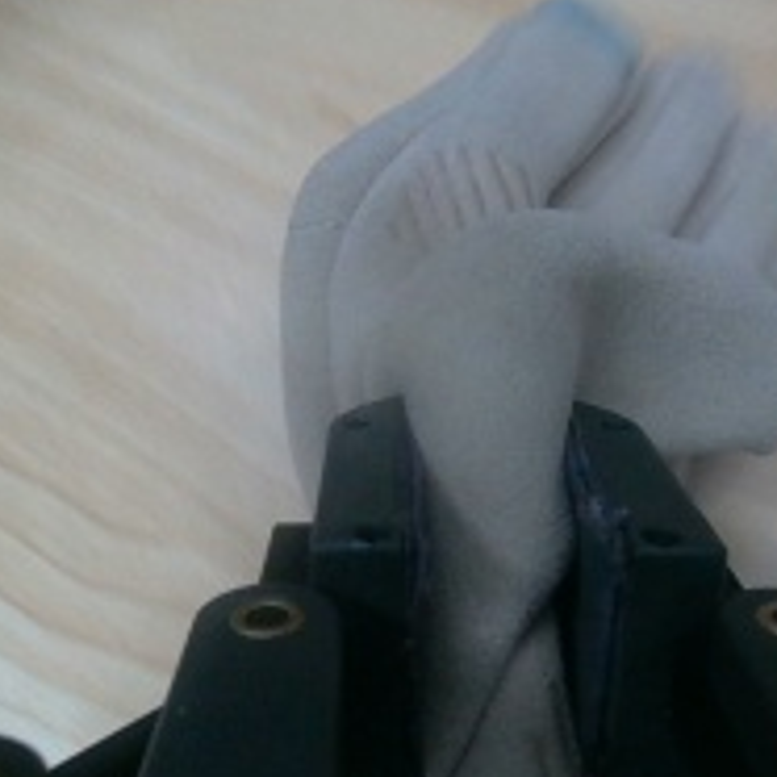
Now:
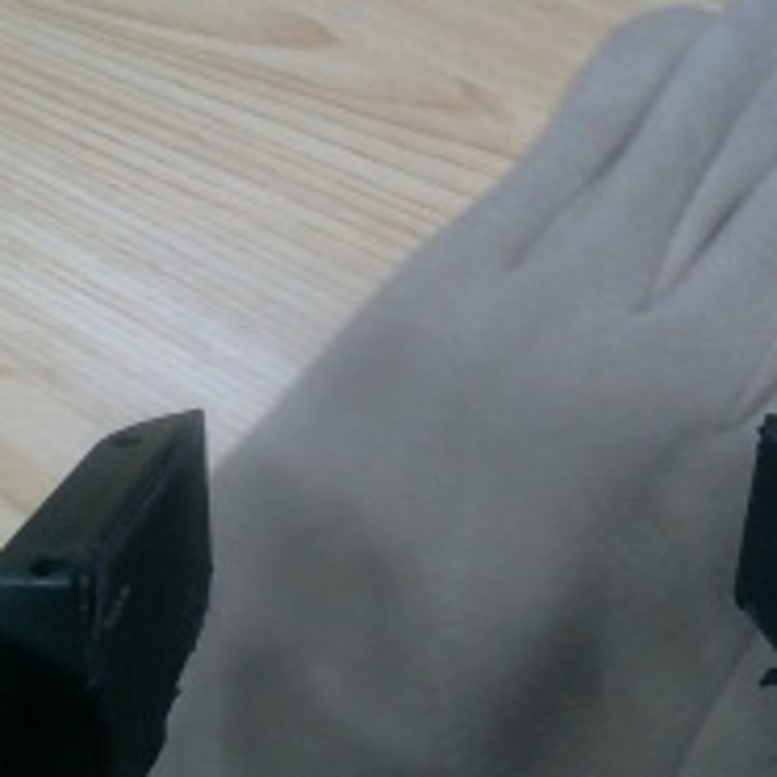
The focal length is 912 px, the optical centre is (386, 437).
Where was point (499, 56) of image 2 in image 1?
out of view
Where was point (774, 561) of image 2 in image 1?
on the gripper
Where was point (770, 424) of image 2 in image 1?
on the gripper
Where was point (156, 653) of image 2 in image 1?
on the gripper
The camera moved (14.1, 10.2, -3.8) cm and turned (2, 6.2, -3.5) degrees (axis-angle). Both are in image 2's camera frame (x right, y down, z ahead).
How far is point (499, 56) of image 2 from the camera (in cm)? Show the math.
Same point in image 1: out of view, so can't triangulate
Depth ≈ 18.0 cm
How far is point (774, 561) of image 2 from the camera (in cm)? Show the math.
Same point in image 1: it moves with the camera, so can't triangulate
Depth ≈ 9.0 cm
